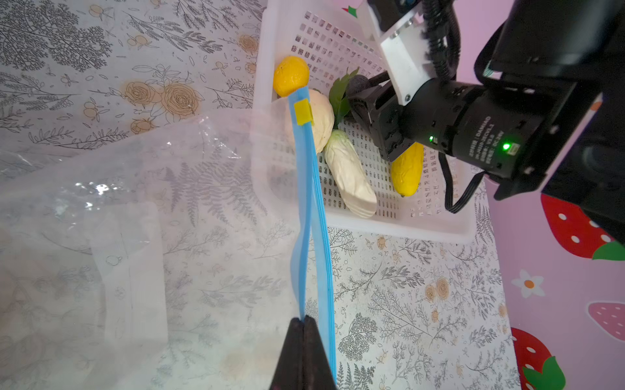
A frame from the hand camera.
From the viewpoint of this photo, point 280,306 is 11.1 inches away.
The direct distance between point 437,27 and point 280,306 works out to 12.3 inches.
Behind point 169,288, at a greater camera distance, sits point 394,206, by 7.2 inches.
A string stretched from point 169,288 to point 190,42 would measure 11.6 inches.
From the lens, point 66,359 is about 7.5 inches away.
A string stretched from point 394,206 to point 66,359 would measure 18.0 inches.
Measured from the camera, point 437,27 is 7.1 inches away.
